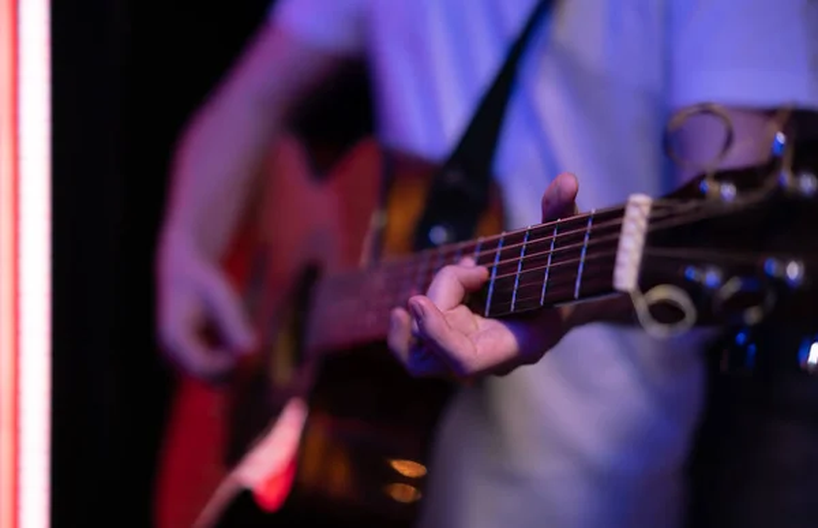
Measure the fret wire at x=582, y=255 for me, longest side. Spell it out.
four centimetres

For my lab report, what is the width of the guitar headstock? Spell it out.
eight centimetres

Can you estimate how wide the guitar neck actually is? Spell it out.
four centimetres

I'm wondering how far the fret wire at x=582, y=255 is from the guitar neck at x=510, y=273. Spell it out.
six centimetres

